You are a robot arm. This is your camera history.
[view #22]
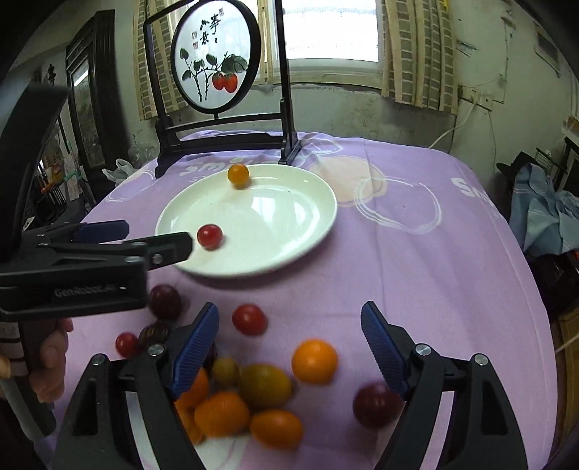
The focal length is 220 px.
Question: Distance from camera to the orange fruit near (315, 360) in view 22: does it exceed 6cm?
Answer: yes

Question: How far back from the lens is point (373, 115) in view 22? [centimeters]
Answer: 85.9

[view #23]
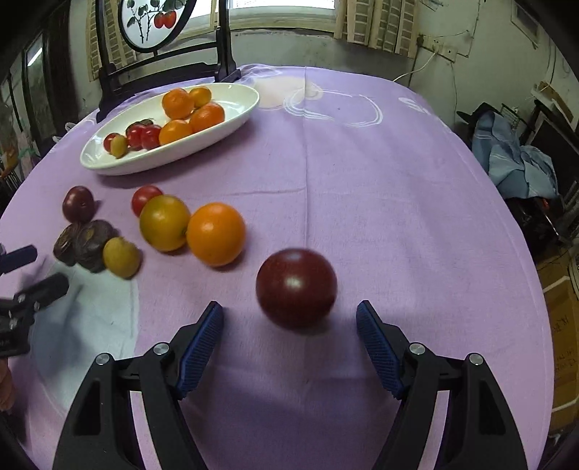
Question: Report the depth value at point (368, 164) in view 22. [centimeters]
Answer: 39.9

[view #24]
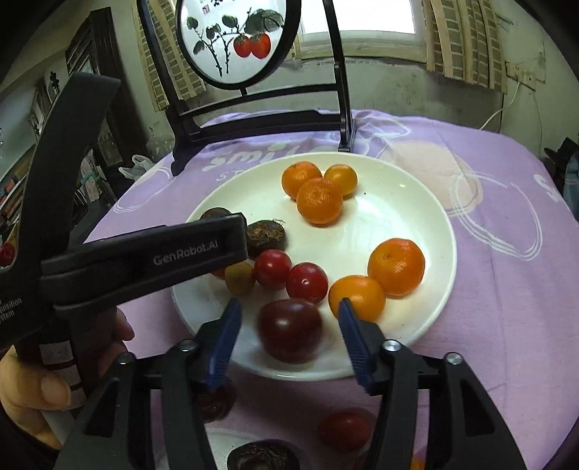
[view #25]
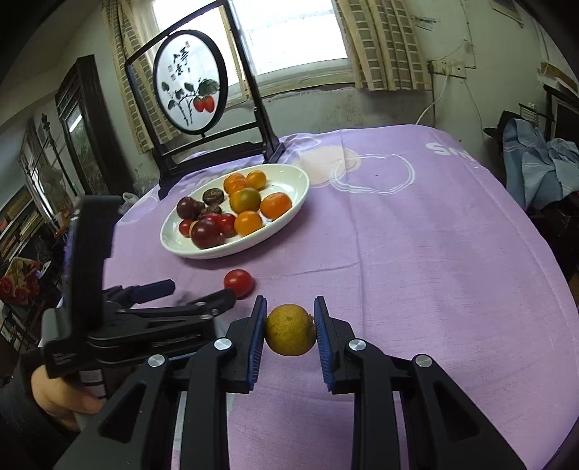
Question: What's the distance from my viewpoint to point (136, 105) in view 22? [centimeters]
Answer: 101.0

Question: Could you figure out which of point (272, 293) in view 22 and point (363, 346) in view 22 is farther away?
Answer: point (272, 293) in view 22

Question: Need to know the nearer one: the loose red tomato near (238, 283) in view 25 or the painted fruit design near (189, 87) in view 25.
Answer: loose red tomato

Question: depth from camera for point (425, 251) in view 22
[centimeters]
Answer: 24.9

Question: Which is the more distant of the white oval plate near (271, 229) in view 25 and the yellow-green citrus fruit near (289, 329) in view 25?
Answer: white oval plate

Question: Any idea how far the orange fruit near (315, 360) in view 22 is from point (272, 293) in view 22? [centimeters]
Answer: 9.7

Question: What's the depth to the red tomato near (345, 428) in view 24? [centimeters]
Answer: 9.1

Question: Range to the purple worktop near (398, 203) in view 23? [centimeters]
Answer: 17.2

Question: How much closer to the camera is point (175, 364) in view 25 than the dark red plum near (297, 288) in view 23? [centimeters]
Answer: 2.7

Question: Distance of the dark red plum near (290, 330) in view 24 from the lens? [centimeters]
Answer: 11.6

